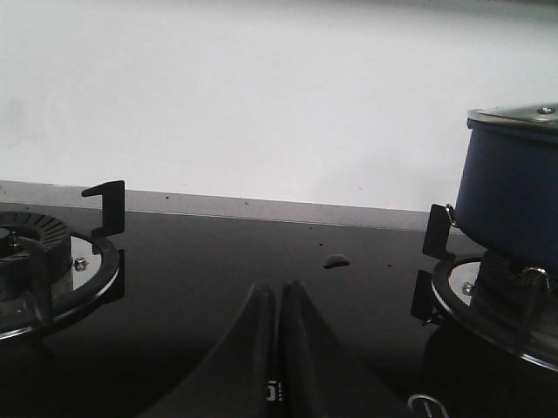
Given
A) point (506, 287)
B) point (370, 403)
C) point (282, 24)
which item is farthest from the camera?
point (282, 24)

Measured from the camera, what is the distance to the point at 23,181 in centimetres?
55.4

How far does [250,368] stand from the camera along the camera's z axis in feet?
0.239

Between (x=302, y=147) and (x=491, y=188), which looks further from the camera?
(x=302, y=147)

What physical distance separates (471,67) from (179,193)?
0.410 meters

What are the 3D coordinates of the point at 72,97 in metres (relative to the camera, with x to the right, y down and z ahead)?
(-0.251, -0.115, 0.526)

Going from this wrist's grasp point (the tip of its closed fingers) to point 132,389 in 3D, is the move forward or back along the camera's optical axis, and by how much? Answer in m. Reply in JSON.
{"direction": "forward", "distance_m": 0.115}

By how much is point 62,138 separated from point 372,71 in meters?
0.396

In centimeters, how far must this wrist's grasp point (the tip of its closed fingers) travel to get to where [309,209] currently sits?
44.8

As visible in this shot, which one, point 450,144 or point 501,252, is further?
point 450,144

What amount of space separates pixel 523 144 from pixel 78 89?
47.8cm

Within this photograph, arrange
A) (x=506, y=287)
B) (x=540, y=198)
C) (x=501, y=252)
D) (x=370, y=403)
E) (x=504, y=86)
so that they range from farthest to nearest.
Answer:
(x=504, y=86), (x=506, y=287), (x=501, y=252), (x=540, y=198), (x=370, y=403)

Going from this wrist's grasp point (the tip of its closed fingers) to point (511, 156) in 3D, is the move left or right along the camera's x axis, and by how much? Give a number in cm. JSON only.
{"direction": "right", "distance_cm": 15.0}

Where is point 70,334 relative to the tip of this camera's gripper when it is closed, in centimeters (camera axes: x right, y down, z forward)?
(-13.1, 5.7, 15.6)

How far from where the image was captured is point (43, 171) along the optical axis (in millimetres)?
551

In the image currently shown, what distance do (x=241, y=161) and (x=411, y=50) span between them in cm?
25.5

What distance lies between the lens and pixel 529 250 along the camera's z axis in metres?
0.275

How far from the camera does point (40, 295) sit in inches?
10.32

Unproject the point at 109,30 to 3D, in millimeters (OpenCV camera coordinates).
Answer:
(-199, -189, 506)

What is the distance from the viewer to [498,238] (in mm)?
294

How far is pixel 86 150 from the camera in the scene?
0.546 meters

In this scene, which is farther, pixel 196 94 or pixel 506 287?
pixel 196 94

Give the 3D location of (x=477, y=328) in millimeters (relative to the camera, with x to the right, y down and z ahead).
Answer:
(140, 97, 306)

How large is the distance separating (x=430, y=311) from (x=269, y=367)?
0.275m

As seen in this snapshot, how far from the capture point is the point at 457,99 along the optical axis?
1.836 ft

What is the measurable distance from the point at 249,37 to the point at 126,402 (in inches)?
16.59

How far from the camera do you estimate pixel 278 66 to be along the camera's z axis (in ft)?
1.748
